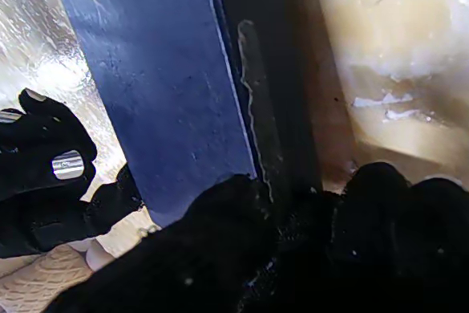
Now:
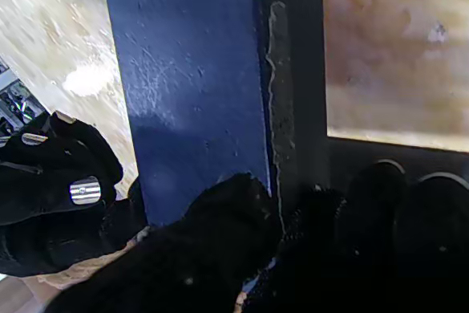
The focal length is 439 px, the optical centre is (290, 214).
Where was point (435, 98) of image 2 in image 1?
hidden
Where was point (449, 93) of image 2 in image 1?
hidden
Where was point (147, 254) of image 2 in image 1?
on the gripper
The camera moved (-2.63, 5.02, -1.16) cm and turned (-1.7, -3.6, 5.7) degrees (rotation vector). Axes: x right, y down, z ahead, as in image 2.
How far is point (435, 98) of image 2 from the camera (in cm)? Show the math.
In image 1: hidden, so can't triangulate
Estimated depth ≈ 20.5 cm
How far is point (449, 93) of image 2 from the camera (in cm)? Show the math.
In image 1: hidden, so can't triangulate
Estimated depth ≈ 19.8 cm
